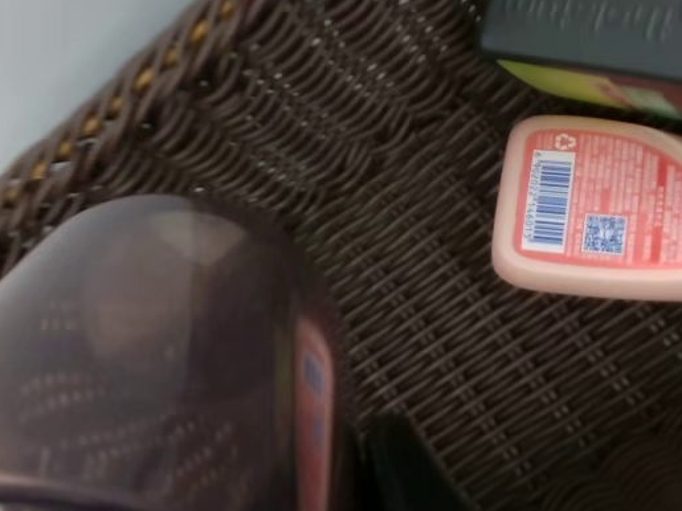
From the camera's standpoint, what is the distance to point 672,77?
199 millimetres

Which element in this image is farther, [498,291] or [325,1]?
[498,291]

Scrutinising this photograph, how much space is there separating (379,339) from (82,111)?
0.12m

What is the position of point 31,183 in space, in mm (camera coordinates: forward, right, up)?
(226, -87, 20)

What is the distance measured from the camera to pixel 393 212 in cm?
28.3

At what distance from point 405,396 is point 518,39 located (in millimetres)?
126

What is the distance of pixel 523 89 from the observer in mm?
269

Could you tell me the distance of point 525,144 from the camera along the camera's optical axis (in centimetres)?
24.2

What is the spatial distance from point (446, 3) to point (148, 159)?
3.94 inches

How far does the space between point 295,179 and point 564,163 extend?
0.297 ft

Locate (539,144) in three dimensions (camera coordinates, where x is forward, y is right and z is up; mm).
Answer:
(240, 59, 33)

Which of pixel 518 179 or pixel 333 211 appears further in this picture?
pixel 333 211

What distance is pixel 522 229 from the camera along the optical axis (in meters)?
0.24

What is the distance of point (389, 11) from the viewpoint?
0.23 meters

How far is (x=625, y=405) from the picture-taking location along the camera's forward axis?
25.9cm

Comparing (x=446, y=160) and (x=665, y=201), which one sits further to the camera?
(x=446, y=160)

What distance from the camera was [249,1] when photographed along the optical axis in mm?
207
